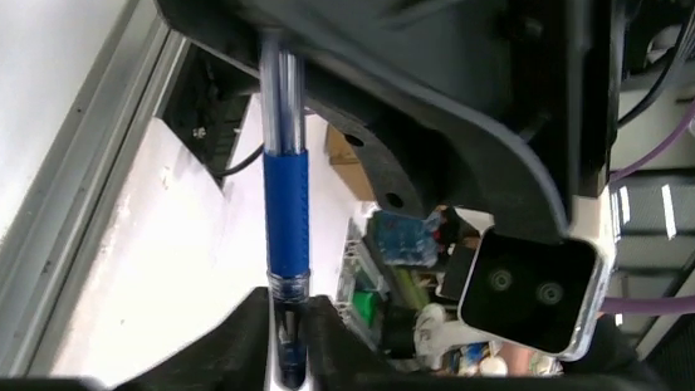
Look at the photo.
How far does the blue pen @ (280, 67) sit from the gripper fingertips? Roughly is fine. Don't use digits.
seventy-four millimetres
